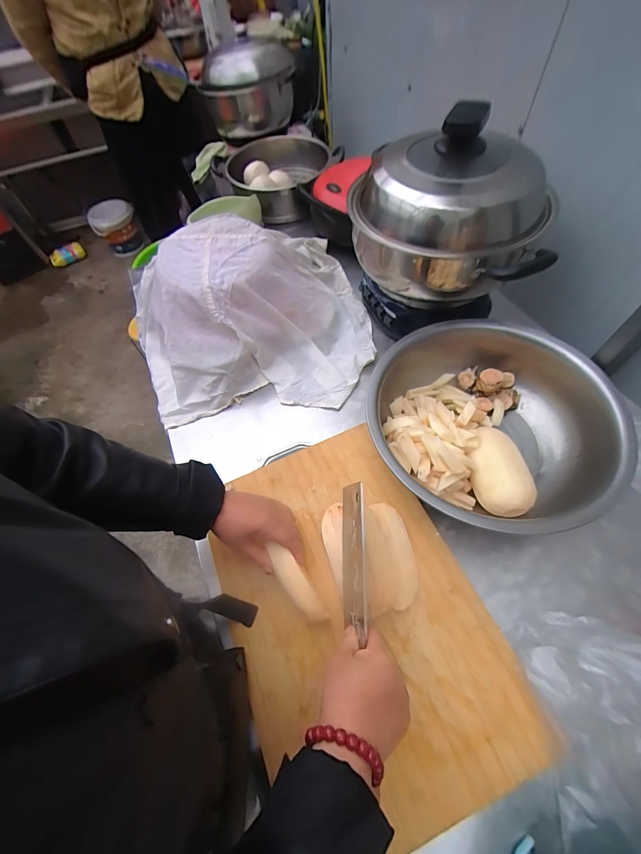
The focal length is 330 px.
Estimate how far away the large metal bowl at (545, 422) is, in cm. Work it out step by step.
Opposite edges: (367, 426), (633, 426)
Real span ≈ 42.8 cm
Span in the image = 633 - 367 = 266 px
Distance from the camera = focal length · real span / span in the image = 330 · 42.8 / 266 = 53.1 cm
